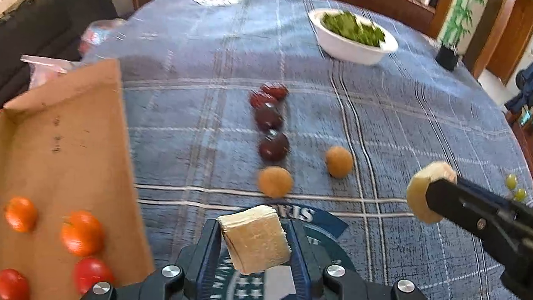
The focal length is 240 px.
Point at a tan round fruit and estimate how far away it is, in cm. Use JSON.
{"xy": [276, 182], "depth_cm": 18.7}
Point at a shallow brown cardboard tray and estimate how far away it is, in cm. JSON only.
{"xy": [57, 149], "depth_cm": 20.4}
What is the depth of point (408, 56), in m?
0.391
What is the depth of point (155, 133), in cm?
23.3
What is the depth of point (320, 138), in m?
0.237
